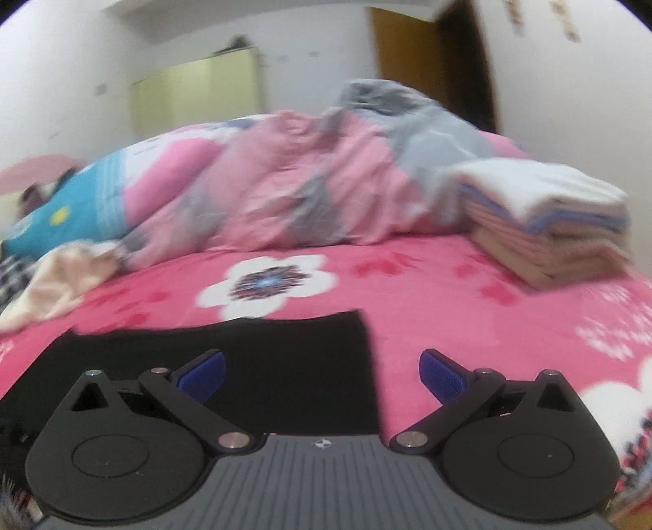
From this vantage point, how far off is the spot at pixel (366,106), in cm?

Roughly 72.6 centimeters.

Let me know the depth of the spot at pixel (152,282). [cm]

Roughly 58.7 centimeters.

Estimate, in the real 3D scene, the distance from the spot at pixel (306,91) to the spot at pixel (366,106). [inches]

Roughly 73.6 inches.

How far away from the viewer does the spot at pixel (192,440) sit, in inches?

Roughly 2.1 inches.

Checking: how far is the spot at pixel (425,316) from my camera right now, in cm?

Roughly 33.7 centimeters.

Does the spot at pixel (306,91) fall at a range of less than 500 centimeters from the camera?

Yes.

